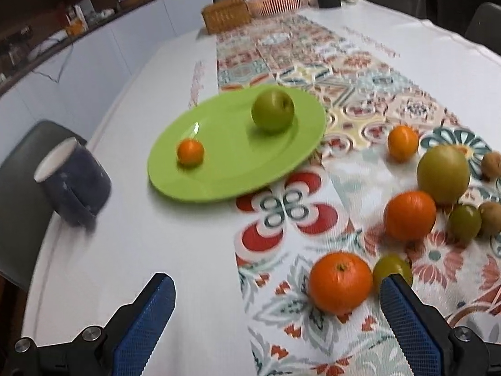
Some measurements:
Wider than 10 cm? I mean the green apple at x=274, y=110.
no
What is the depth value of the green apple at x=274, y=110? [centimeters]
28.8 cm
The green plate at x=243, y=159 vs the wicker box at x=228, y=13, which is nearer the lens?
the green plate
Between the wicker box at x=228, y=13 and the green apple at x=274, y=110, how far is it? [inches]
29.5 in
